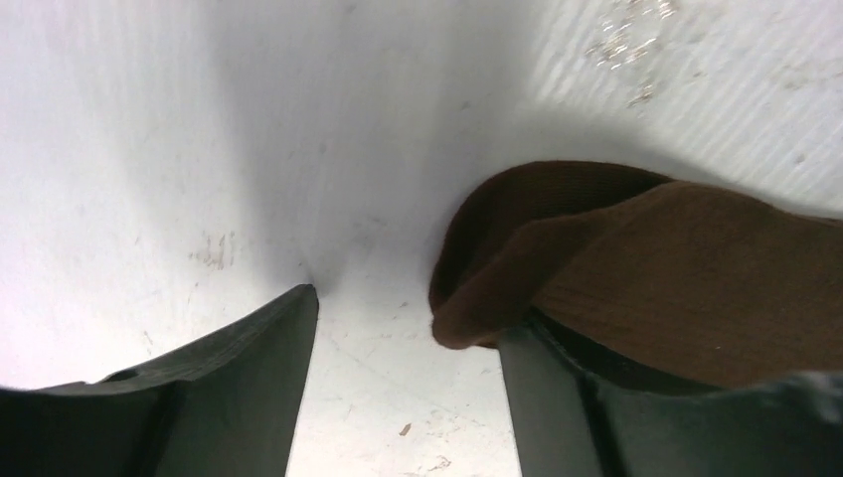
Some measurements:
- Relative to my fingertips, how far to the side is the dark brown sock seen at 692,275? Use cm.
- 9.3 centimeters to the right
